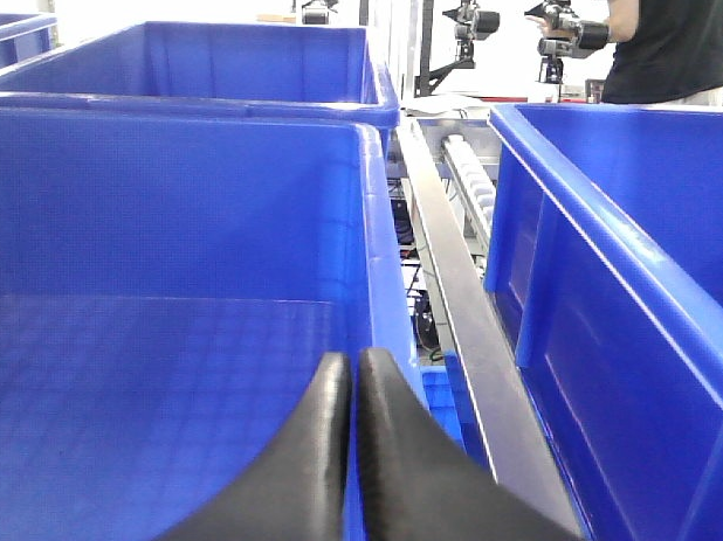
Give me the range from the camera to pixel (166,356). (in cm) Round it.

42 centimeters

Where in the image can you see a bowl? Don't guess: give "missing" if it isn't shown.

missing

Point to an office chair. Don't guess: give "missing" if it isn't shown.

missing

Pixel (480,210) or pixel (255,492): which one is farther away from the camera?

pixel (480,210)

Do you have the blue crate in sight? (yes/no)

yes

